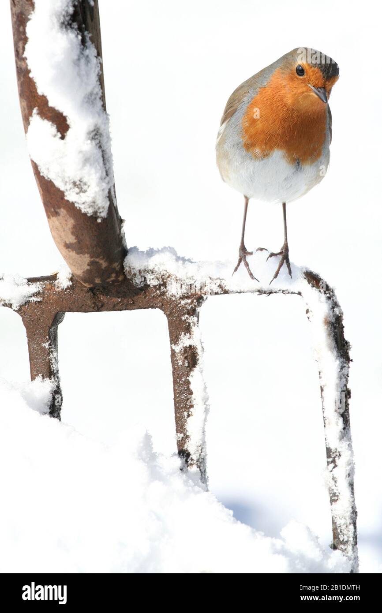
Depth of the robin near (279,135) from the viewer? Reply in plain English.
In this image, the depth of the robin near (279,135) is roughly 14.5 inches.

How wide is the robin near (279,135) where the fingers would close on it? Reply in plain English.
The robin near (279,135) measures 2.1 inches across.

